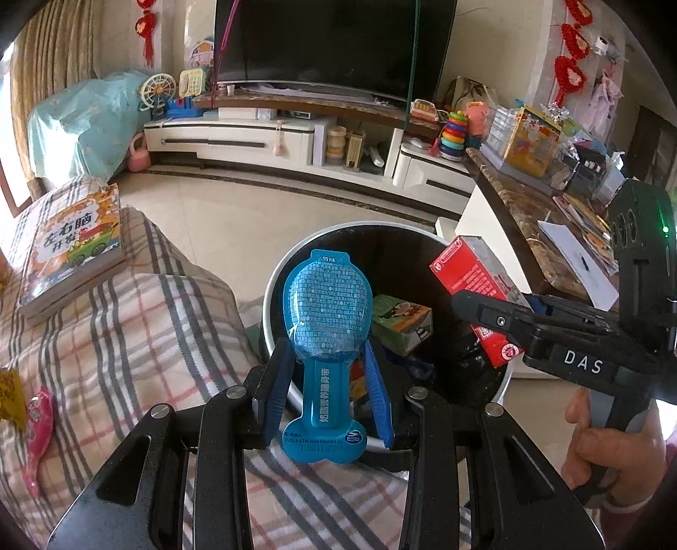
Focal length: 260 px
The distance from the camera to the round black trash bin at 292,254 is 21 cm.
Measured from the camera, the plaid sofa at 140,322 is 17 cm away.
Between the cluttered marble-topped table at 521,212 and the green carton at 402,322, the one more in the foreground is the green carton.
Measured in 3D, the distance from the green carton at 402,322 to the plaid sofa at 140,322 is 24 cm.
